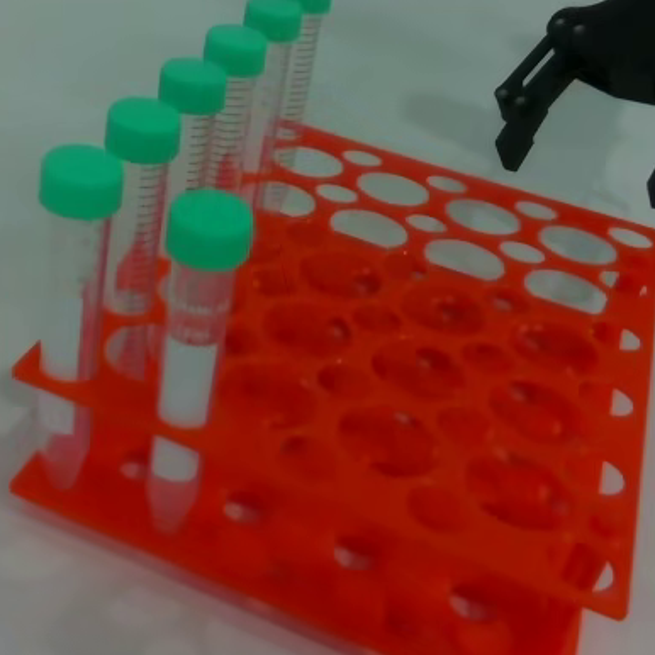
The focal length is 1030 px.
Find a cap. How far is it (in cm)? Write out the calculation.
Position in the image: (80, 173)
Edges: (42, 179), (121, 185)
Apparent span = √((121 - 42)² + (185 - 179)²) = 79 px
True span ≈ 1.9 cm
Depth = focal length · true span / apparent span = 1030 · 1.9 / 79 = 24.8 cm
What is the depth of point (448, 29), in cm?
72.5
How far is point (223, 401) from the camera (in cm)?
29.3
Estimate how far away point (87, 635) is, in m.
0.284
